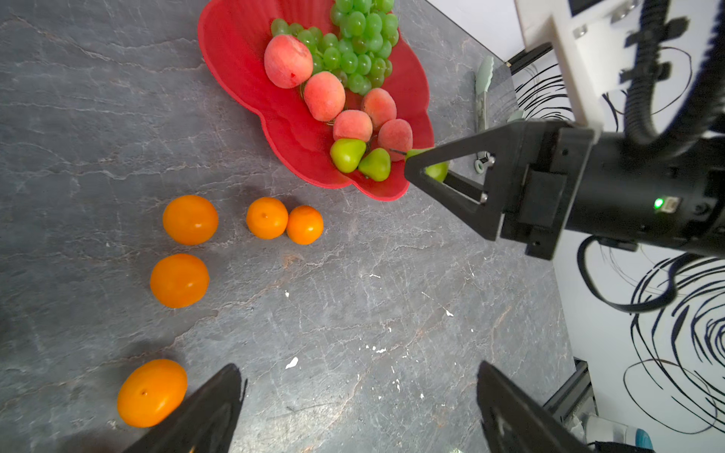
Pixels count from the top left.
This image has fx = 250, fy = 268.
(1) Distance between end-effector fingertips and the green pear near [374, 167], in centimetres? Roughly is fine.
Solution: 19 centimetres.
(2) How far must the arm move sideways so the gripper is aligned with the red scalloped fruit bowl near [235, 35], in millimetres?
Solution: Left by 105 millimetres.
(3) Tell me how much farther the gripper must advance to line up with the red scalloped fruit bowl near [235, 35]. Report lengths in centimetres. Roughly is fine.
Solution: 20 centimetres.
